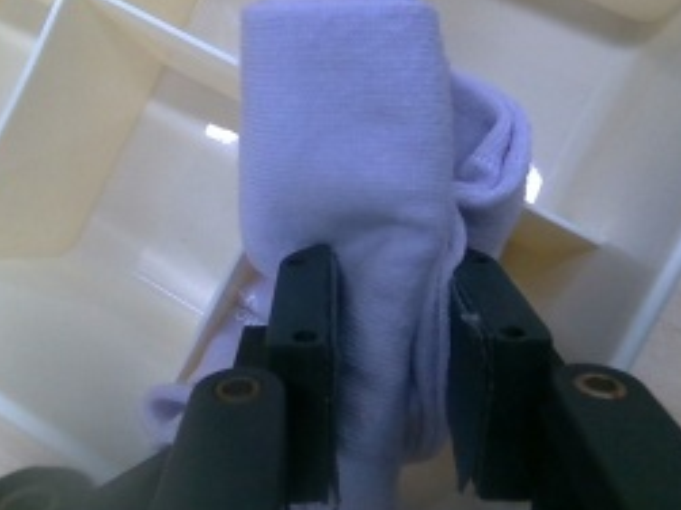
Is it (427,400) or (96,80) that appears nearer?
(427,400)

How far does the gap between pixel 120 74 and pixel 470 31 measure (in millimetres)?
90

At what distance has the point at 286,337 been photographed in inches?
2.87

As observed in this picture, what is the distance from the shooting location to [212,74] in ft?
0.450

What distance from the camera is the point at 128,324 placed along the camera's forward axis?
0.463 feet

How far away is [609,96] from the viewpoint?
5.83 inches

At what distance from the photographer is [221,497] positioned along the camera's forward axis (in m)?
0.053

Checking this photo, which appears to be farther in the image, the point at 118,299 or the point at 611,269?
the point at 118,299

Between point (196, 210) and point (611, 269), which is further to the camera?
point (196, 210)

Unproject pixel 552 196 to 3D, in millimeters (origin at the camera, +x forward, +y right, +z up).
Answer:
(150, 53, 15)

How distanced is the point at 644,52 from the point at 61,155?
0.467 feet

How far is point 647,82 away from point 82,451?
0.432ft

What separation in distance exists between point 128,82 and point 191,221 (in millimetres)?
39

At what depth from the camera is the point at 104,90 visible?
0.142m

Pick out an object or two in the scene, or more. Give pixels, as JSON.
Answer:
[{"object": "lilac cloth", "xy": [354, 180]}]

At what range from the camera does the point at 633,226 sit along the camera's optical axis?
9.2 cm

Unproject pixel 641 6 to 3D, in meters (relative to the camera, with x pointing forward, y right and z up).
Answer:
(0.142, 0.072, 0.059)

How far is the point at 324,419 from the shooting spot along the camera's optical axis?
0.240ft
